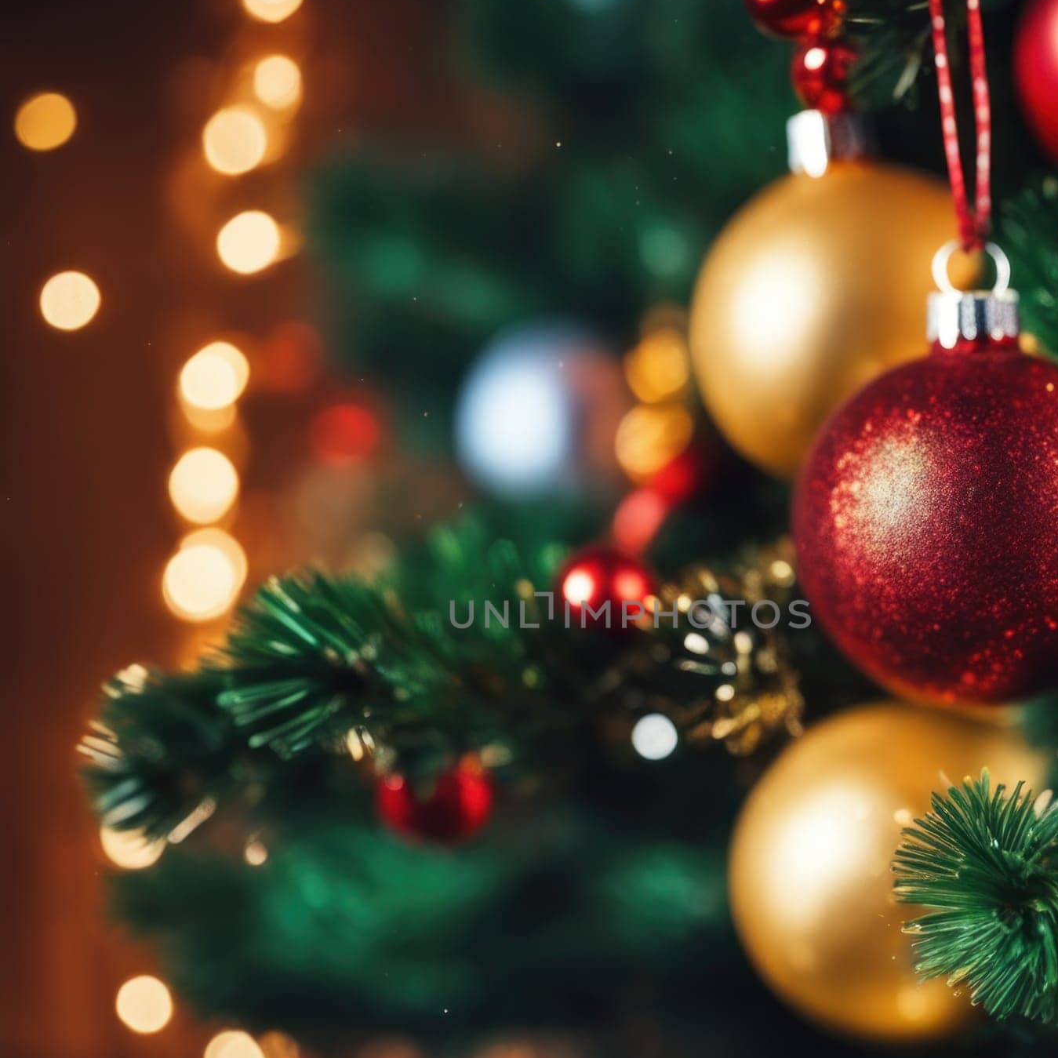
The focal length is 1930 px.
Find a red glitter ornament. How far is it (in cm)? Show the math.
Location: (974, 522)
Endpoints: (907, 692), (1038, 361)
Span in the image = sqrt((1038 - 907)^2 + (692 - 361)^2) = 356 px
Actual span: about 6.2 cm
Distance from the camera = focal length * actual span / span in the image = 1930 * 6.2 / 356 = 33.6 cm
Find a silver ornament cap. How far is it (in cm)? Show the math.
Location: (972, 304)
Endpoints: (928, 299), (1018, 308)
Span in the image = sqrt((1018 - 928)^2 + (308 - 299)^2) = 90 px
Actual span: about 1.6 cm
Distance from the camera = focal length * actual span / span in the image = 1930 * 1.6 / 90 = 34.3 cm
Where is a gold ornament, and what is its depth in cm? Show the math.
Location: (850, 860)
Endpoints: (809, 1013), (900, 704)
Span in the image = sqrt((900 - 809)^2 + (1013 - 704)^2) = 322 px
Actual span: about 6.4 cm
Distance from the camera = focal length * actual span / span in the image = 1930 * 6.4 / 322 = 38.4 cm
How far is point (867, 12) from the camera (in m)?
0.362
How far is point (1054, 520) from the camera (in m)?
0.331
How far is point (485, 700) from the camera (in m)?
0.393
